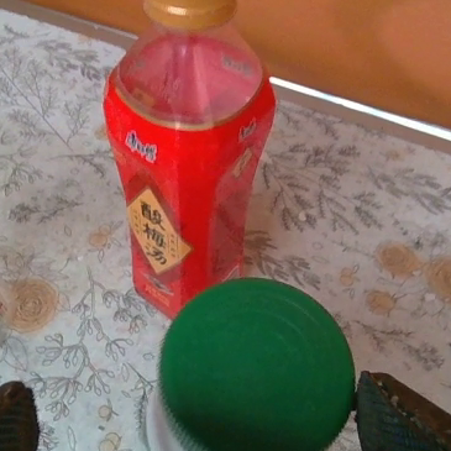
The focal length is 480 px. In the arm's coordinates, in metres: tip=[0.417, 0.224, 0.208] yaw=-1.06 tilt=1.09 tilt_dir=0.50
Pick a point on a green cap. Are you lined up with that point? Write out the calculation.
Green cap: pixel (258, 377)
Spot straight below the gripper: (197, 400)
Gap right in the picture: about 0.012 m
Gap up in the picture: about 0.003 m
Picture right, in the arm's axes = (cos(yaw), sin(yaw)) = (cos(-1.06), sin(-1.06)) = (0.489, -0.872)
Picture up, in the arm's axes = (-sin(yaw), cos(yaw)) = (0.872, 0.489)
Move = gap right * picture right + gap up * picture up = 0.012 * (0.489, -0.872) + 0.003 * (0.872, 0.489) = (0.008, -0.009) m
Target = tip + move = (0.417, 0.224) + (0.008, -0.009) = (0.425, 0.215) m
Distance to move = sqrt(0.008^2 + (-0.009)^2) = 0.012 m
Lined up (within 0.02 m)? 0.012 < 0.02, so yes
